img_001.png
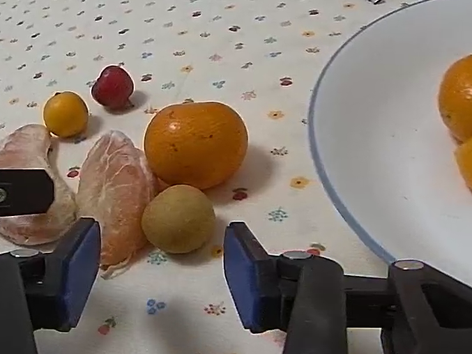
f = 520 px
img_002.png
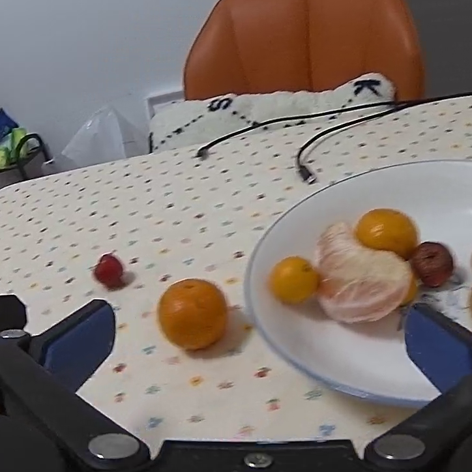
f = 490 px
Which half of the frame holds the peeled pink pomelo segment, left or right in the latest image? Right
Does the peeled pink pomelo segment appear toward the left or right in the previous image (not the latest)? Left
